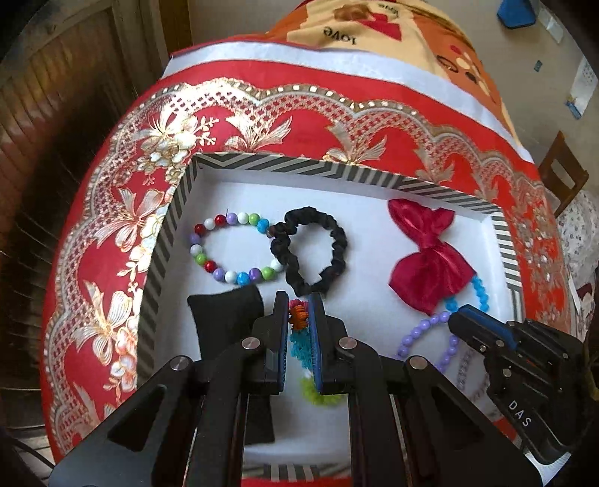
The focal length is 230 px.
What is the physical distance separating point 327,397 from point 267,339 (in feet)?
0.30

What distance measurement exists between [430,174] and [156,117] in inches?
13.62

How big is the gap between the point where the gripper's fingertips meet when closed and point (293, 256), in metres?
0.04

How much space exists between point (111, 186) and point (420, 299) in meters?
0.32

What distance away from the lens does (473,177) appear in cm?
24.5

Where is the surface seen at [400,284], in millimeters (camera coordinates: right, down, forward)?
(77, 28, 157)

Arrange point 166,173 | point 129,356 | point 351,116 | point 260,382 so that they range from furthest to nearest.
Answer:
point 351,116 → point 166,173 → point 129,356 → point 260,382

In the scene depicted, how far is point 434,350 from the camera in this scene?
157mm

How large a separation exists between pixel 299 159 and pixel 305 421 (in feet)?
0.65

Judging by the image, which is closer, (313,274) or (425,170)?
(313,274)

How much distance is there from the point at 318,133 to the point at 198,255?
168mm

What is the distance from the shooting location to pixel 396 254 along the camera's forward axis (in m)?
0.19

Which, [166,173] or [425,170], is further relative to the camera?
[425,170]

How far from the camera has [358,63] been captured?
230 millimetres

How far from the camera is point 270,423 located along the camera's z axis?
4.37 inches

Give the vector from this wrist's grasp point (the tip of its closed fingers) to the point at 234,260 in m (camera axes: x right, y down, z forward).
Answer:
(-0.047, -0.023, 0.041)

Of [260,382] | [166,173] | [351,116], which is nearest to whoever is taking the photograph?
[260,382]

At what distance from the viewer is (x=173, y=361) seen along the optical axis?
0.213 feet

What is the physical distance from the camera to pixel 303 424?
5.06 inches

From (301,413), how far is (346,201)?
0.18m

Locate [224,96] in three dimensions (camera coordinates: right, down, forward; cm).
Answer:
(-8.4, -17.4, 21.9)

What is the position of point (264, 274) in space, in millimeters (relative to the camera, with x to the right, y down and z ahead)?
(-22, 20, 163)

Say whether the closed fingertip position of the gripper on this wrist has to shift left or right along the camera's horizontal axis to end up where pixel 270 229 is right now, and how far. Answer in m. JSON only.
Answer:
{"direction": "left", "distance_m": 0.019}

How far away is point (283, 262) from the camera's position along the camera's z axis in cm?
16.3

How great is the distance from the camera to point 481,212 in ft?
0.67

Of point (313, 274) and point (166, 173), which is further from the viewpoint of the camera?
point (166, 173)

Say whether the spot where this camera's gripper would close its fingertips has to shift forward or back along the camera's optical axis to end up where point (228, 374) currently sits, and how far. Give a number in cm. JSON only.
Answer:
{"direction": "back", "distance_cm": 6.8}
